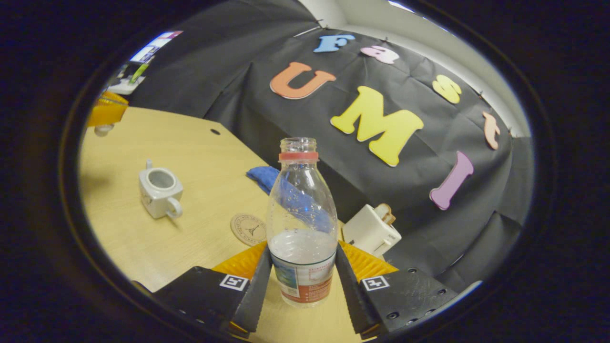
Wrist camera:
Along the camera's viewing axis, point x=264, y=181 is 18 inches out.
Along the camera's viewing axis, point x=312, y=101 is 28 inches out.
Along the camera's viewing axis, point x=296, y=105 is 29 inches out.
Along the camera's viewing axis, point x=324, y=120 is 27 inches out.
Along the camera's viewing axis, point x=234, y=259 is 4 inches out.
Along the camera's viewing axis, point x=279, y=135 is 29 inches out.
